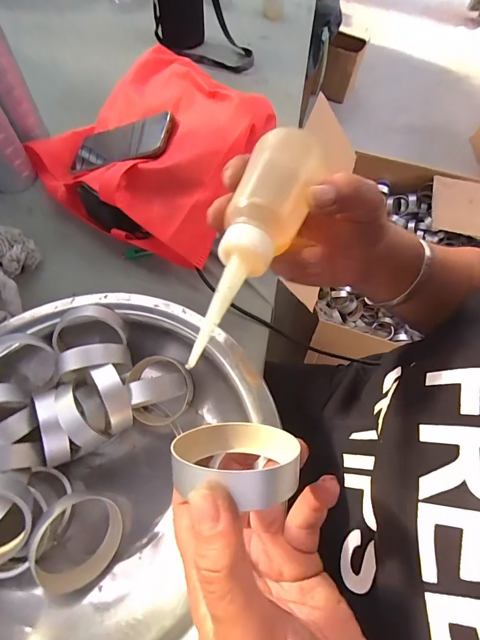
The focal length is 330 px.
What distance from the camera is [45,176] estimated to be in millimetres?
469

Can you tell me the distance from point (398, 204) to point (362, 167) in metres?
0.173

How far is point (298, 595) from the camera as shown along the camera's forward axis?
17.6 centimetres

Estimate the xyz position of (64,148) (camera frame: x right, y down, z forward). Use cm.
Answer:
(-25.3, -24.8, 48.2)

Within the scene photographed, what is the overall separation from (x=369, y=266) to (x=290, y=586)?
22.1 centimetres

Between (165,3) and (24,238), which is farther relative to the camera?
(165,3)

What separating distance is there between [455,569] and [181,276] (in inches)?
14.56

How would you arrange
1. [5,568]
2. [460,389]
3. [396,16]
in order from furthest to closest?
[396,16] → [5,568] → [460,389]

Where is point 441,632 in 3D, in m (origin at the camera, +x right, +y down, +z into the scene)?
(0.099, 0.155, 0.165)

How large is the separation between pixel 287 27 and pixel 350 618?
0.959 metres

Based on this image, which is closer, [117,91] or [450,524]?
[450,524]

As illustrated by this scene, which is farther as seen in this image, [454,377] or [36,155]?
[36,155]

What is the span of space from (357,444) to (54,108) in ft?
2.624

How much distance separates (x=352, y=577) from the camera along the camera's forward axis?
0.259m

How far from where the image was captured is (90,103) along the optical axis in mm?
673

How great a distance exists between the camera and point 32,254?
1.309ft

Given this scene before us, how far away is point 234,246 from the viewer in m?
0.180

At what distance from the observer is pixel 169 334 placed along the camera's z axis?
13.11 inches

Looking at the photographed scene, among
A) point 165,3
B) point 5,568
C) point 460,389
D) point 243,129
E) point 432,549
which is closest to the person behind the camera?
point 432,549

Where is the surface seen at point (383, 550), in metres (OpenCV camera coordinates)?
(0.088, 0.142, 0.206)

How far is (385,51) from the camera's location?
1.689 m

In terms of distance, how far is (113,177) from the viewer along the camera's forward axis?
402 millimetres

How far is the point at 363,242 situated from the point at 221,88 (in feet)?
1.021
